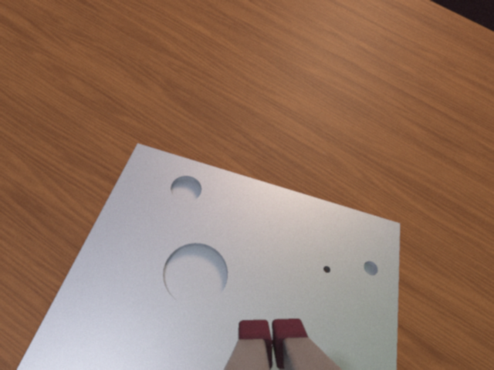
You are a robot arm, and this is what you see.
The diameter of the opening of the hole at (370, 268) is 1.0 centimeters.
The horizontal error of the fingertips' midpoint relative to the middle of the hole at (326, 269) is 8.2 centimeters.
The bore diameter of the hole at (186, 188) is 2.1 centimeters.
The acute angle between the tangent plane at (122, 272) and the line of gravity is 90 deg.
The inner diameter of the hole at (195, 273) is 3.9 centimeters.
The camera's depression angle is 57 deg.
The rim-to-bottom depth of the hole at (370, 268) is 0.4 centimeters.
